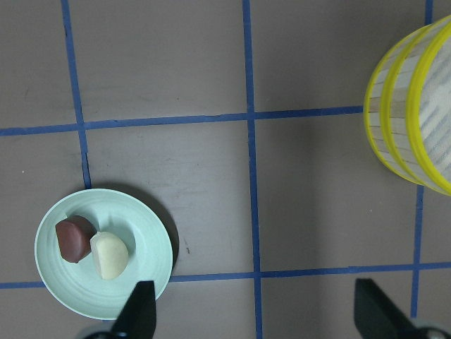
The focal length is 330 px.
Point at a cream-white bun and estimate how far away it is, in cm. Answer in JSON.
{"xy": [110, 254], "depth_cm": 44.7}
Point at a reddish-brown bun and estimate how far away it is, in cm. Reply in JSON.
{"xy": [72, 239], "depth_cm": 45.0}
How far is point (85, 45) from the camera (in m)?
0.45
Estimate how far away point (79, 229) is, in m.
0.45
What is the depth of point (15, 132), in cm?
46.8
